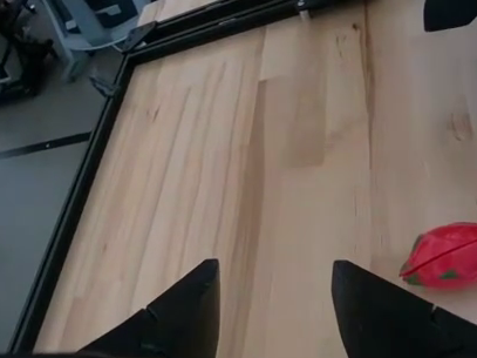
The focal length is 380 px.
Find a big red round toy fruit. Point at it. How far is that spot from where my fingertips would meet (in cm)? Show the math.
Where the fingertips would meet: at (278, 281), depth: about 11.0 cm
Big red round toy fruit: at (457, 254), depth: about 26.6 cm
Forward = object depth - fingertip depth = 26.6 - 11.0 = 15.6 cm
Right of the fingertips: about 14.1 cm
Down from the fingertips: about 0.8 cm
Total distance = sqrt(forward^2 + right^2 + down^2) = sqrt(15.6^2 + 14.1^2 + 0.8^2) = 21.0 cm
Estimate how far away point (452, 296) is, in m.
0.294
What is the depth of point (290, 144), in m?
0.436
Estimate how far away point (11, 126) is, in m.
2.689
